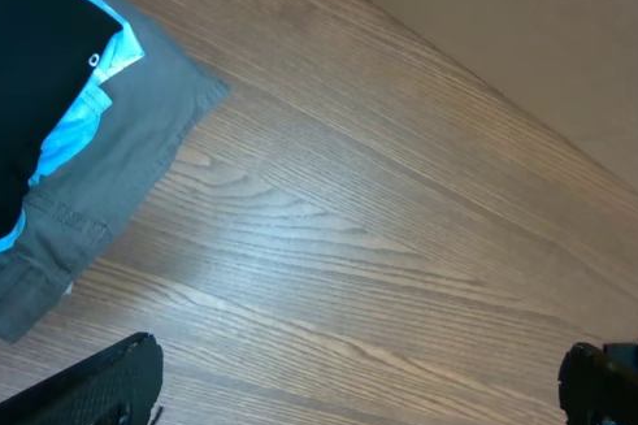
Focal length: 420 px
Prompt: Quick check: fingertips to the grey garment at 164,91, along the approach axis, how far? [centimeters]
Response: 27.7

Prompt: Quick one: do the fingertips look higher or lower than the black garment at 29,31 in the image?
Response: lower

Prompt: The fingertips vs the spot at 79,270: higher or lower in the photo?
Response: lower

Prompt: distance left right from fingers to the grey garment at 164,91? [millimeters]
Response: left by 162

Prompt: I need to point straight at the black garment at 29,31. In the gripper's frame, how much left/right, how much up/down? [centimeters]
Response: left by 21.4 and up by 5.6

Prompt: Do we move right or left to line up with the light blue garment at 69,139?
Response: left

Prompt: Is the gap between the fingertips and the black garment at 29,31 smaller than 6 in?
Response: no

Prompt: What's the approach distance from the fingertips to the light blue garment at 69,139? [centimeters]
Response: 22.8

